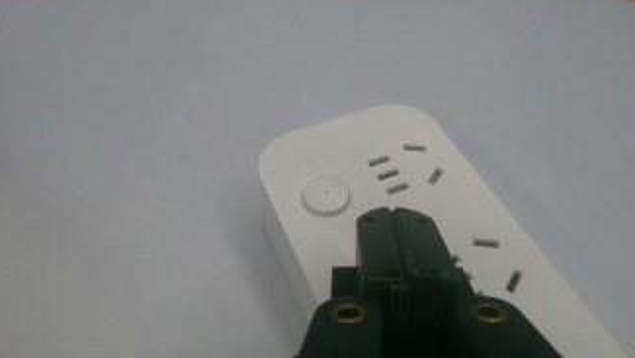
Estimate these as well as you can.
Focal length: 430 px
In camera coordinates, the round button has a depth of 13 cm.
